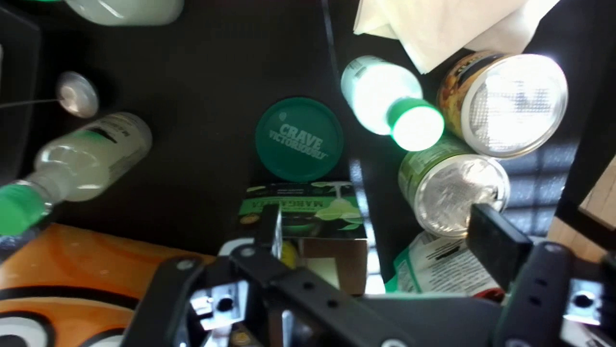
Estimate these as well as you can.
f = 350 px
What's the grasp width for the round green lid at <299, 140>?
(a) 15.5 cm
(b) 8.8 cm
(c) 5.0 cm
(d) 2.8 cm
b
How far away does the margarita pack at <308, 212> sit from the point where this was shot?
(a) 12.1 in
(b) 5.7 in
a
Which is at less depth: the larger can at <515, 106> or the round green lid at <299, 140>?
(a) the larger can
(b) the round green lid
a
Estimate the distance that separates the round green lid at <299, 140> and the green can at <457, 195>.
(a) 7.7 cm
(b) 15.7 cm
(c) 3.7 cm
b
